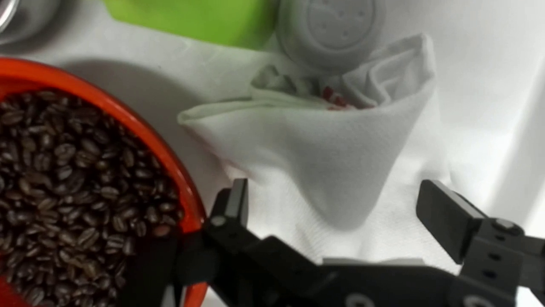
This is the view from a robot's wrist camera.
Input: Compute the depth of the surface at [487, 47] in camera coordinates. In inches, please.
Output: 6.1 inches
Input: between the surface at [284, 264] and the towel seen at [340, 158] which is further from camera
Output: The towel seen at [340, 158]
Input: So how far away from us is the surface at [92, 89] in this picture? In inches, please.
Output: 5.1 inches
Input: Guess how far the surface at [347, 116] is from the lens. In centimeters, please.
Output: 13.8 centimeters
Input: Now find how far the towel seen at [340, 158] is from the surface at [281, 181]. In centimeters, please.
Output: 3.4 centimeters
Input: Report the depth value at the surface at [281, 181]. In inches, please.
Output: 6.4 inches
